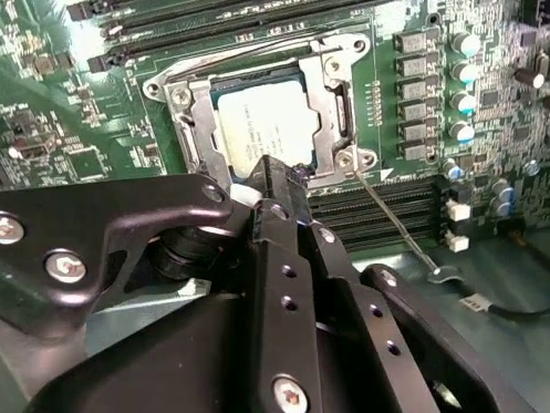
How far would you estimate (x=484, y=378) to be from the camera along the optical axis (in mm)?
96

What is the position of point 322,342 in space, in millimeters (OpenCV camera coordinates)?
(10, 28, 89)

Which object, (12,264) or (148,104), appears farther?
(148,104)

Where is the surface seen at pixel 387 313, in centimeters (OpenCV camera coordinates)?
(2.5, 2.4, 9.8)

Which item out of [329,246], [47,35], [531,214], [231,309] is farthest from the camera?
[531,214]

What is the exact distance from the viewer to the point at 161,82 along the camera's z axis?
0.20 m

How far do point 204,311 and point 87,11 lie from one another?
0.14 m

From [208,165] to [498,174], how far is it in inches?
5.82

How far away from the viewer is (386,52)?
197 millimetres

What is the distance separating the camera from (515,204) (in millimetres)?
243

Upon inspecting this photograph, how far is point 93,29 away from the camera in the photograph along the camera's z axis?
18.1cm

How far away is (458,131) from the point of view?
211mm

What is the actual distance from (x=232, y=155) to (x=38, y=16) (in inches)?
4.07

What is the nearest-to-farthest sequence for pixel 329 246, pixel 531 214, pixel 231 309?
pixel 231 309
pixel 329 246
pixel 531 214

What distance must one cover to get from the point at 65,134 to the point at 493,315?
0.733 ft

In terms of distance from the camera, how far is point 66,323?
0.07 meters

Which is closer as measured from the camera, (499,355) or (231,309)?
(231,309)

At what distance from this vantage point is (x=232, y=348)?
75mm

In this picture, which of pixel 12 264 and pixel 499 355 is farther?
pixel 499 355

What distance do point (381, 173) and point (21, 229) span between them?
0.19 m

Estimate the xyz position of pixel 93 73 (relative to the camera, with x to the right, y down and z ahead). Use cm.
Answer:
(-8.2, -6.0, 19.3)

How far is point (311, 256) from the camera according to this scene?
0.12m

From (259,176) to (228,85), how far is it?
0.06 metres
